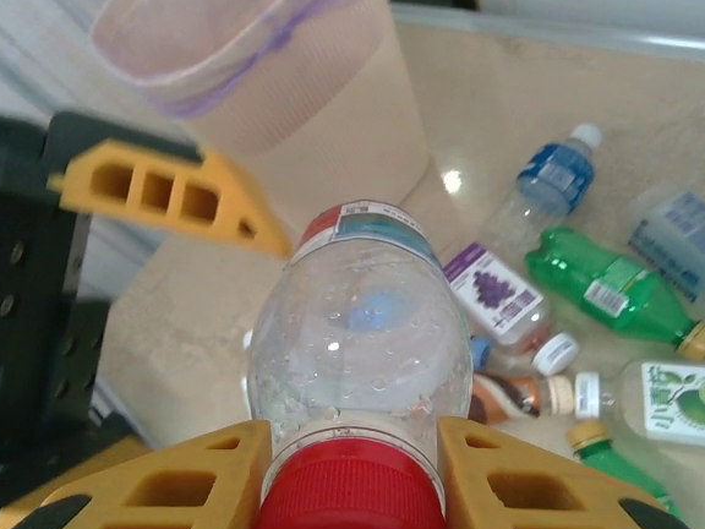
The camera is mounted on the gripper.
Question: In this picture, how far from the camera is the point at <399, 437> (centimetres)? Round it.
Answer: 8cm.

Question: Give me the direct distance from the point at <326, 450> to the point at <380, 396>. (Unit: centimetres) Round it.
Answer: 3cm.

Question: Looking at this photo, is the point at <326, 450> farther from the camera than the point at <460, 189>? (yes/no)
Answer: No.

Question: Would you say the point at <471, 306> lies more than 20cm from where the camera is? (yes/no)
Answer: Yes.

